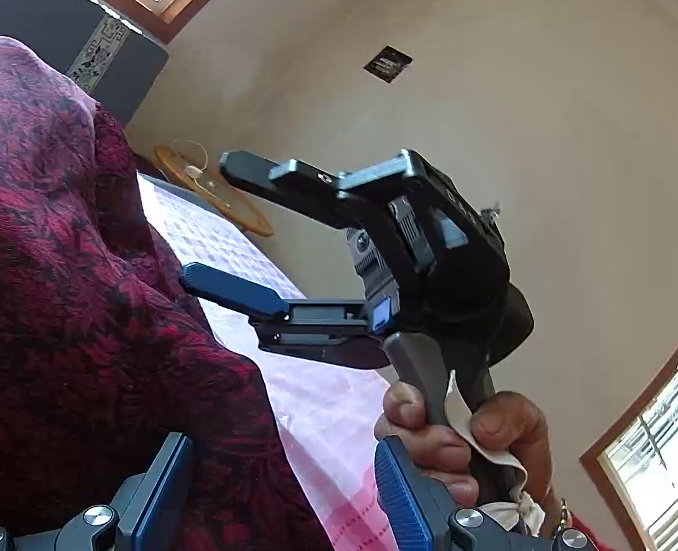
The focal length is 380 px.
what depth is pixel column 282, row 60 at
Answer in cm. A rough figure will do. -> Roughly 166 centimeters.
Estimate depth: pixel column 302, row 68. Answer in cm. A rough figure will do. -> About 172 centimeters from the camera.
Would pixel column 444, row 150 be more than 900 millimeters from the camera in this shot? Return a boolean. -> True
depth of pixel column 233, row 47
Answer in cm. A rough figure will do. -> Its depth is about 142 centimeters.
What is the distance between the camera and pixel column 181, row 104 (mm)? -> I'd say 1424 millimeters.
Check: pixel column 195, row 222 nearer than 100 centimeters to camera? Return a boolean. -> True
